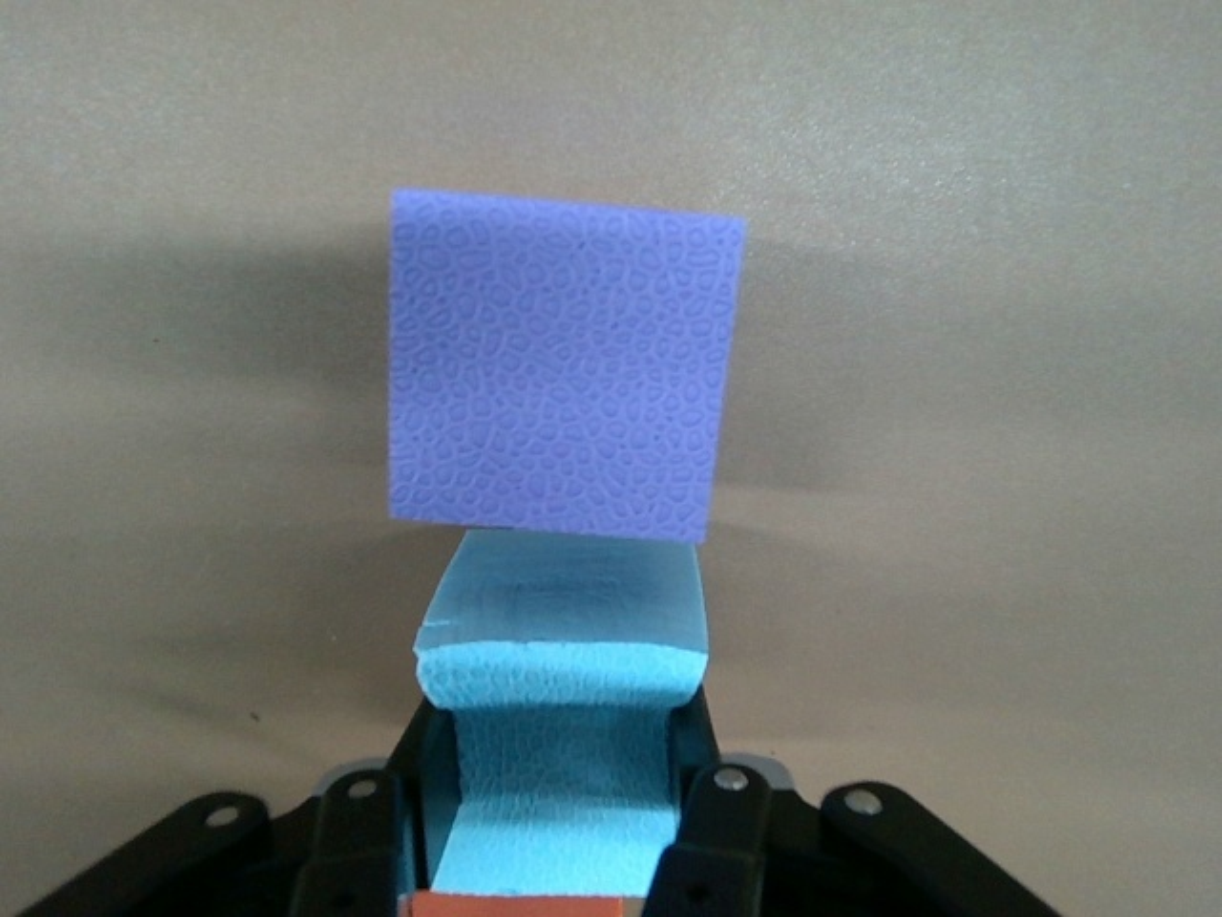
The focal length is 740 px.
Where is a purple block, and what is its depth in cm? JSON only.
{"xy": [562, 329], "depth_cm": 12.5}
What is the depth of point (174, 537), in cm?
20.3
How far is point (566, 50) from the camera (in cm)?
16.6
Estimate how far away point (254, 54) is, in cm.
16.8
